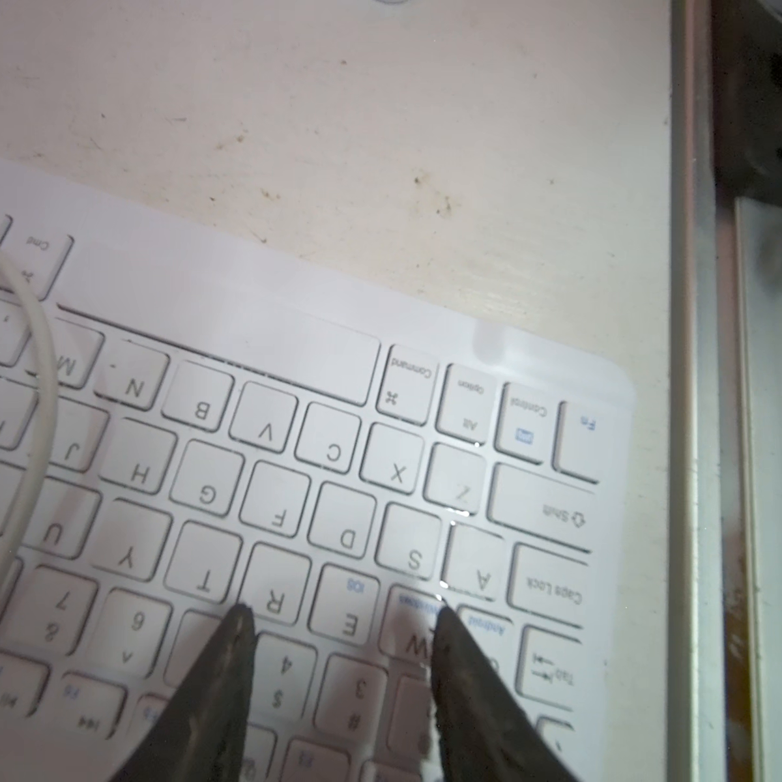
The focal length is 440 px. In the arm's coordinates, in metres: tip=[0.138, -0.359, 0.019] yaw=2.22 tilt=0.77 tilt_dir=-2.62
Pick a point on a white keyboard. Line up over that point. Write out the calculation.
White keyboard: pixel (225, 380)
Going straight down, the gripper lands at: (337, 626)
Offset right in the image ≈ -0.029 m
Offset up in the image ≈ 0.053 m
Image right, in the arm's axes = (cos(yaw), sin(yaw)) = (cos(2.22), sin(2.22)) = (-0.605, 0.797)
Image up, in the arm's axes = (-sin(yaw), cos(yaw)) = (-0.797, -0.605)
Move = offset right × image right + offset up × image up = -0.029 × (-0.605, 0.797) + 0.053 × (-0.797, -0.605) = (-0.025, -0.055) m
Goal = tip + move = (0.138, -0.359) + (-0.025, -0.055) = (0.113, -0.414) m
Length of the move = √((-0.025)² + (-0.055)²) = 0.060 m
Already lined up (within 0.02 m)? 0.060 ≥ 0.02, so no
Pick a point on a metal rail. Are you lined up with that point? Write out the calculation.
Metal rail: pixel (767, 473)
Going straight down, the gripper lands at: (337, 626)
Offset right in the image ≈ 0.126 m
Offset up in the image ≈ 0.034 m
Image right, in the arm's axes = (cos(yaw), sin(yaw)) = (cos(2.22), sin(2.22)) = (-0.605, 0.797)
Image up, in the arm's axes = (-sin(yaw), cos(yaw)) = (-0.797, -0.605)
Move = offset right × image right + offset up × image up = 0.126 × (-0.605, 0.797) + 0.034 × (-0.797, -0.605) = (-0.103, 0.080) m
Goal = tip + move = (0.138, -0.359) + (-0.103, 0.080) = (0.035, -0.279) m
Length of the move = √((-0.103)² + 0.080²) = 0.130 m
Lined up (within 0.02 m)? 0.130 ≥ 0.02, so no
